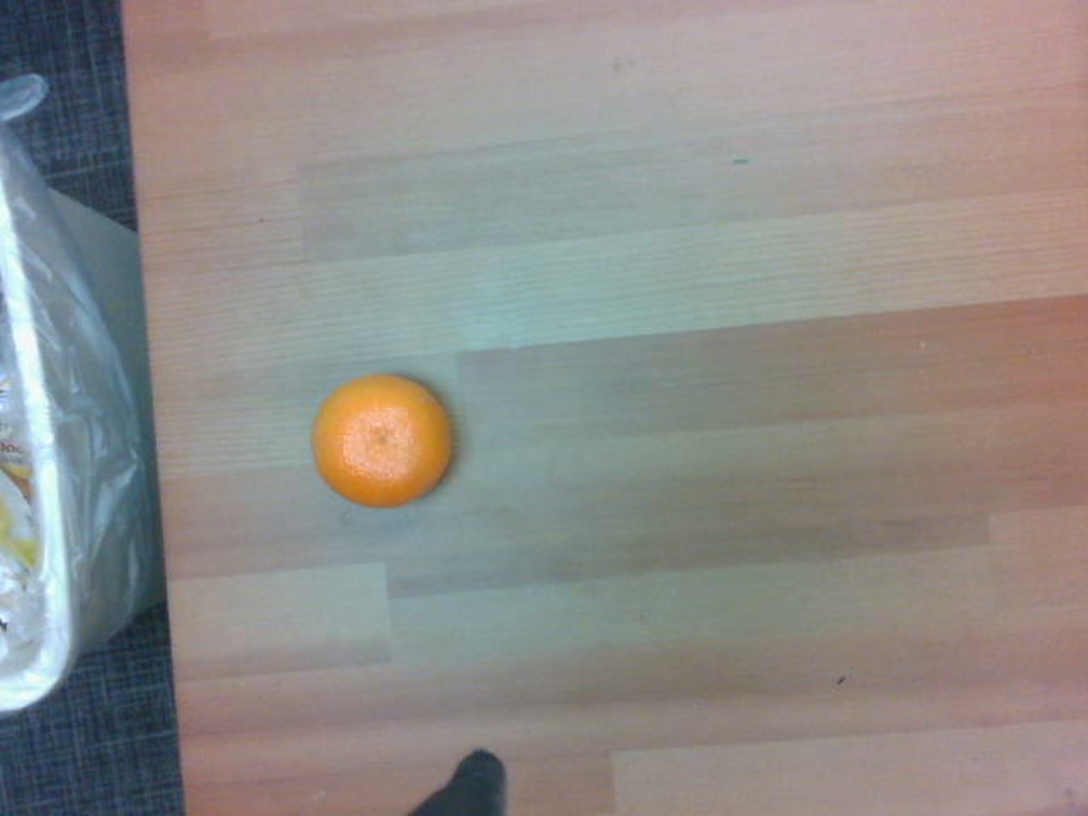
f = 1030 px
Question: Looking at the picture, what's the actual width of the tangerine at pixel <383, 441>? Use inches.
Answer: Close to 2.2 in.

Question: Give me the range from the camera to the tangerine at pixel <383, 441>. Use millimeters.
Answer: Depth: 398 mm.

